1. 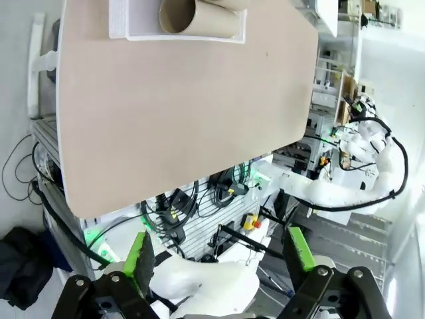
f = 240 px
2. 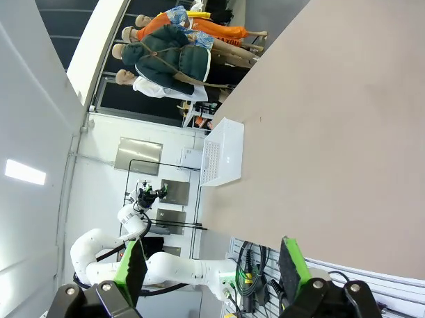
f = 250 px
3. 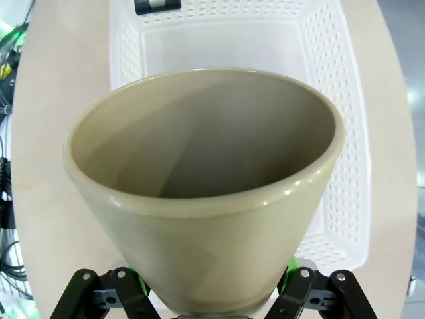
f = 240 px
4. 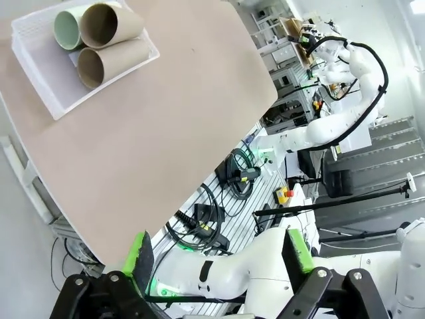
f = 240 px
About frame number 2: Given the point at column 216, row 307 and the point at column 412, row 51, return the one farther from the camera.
Farther: the point at column 216, row 307

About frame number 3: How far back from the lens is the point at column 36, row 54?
9.8 inches, roughly.

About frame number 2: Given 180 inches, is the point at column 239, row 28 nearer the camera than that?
yes

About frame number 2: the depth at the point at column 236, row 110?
Somewhere near 38.6 inches.

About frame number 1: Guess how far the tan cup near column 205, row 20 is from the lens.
The depth is 13.8 inches.

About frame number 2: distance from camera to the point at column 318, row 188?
17.2 inches from the camera.

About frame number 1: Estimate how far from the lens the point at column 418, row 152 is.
154.4 inches, roughly.

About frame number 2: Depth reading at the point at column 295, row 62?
About 22.8 inches from the camera.

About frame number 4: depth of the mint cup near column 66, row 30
The mint cup near column 66, row 30 sits about 15.2 inches away.

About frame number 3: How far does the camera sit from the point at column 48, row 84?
Roughly 9.8 inches from the viewpoint.

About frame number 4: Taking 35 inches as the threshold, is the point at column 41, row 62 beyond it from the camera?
no

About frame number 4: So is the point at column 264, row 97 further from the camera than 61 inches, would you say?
no

